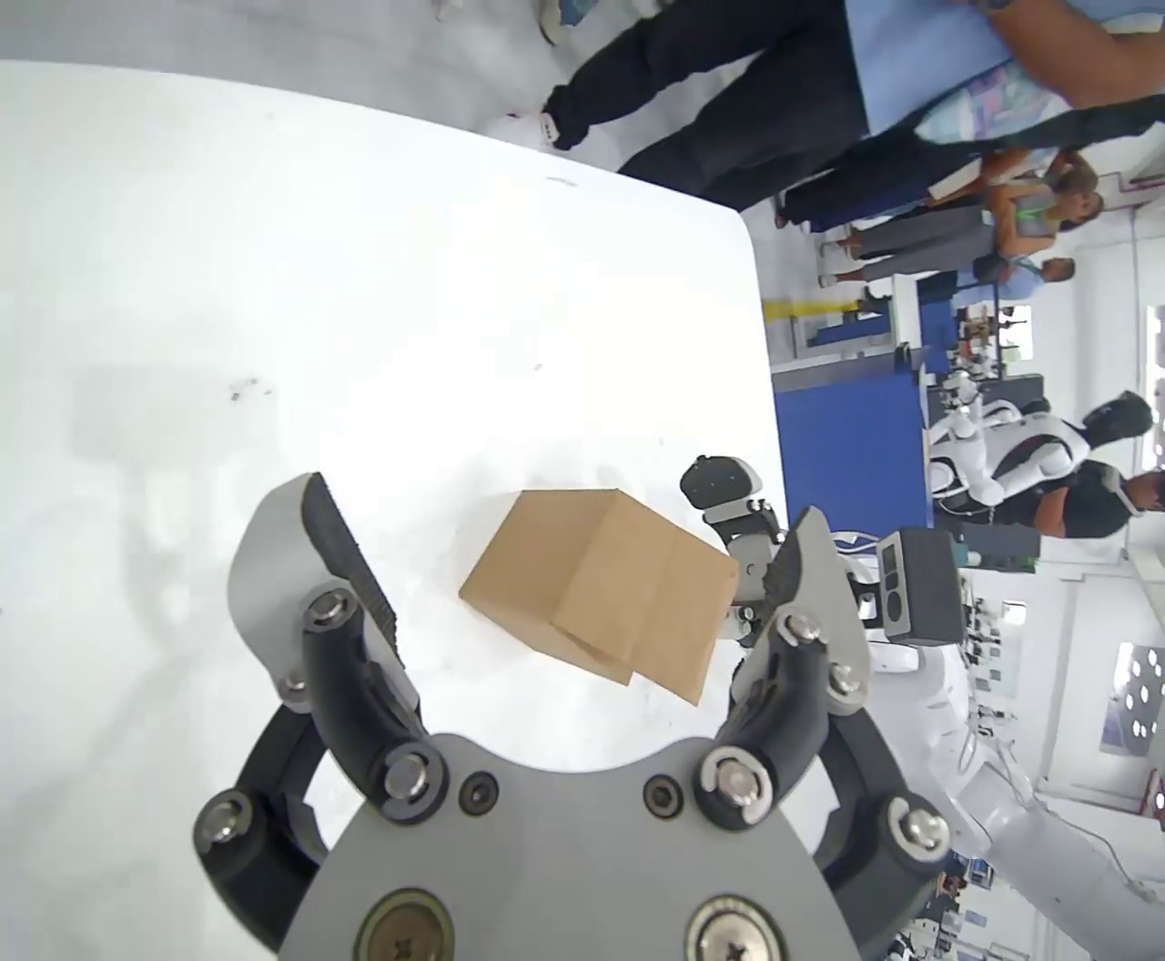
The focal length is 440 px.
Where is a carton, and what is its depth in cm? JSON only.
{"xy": [592, 583], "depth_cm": 21.3}
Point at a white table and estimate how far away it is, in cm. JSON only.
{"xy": [272, 274], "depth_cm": 19.0}
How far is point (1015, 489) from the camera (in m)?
1.73
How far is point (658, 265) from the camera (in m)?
0.41
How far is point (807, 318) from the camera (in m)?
2.86
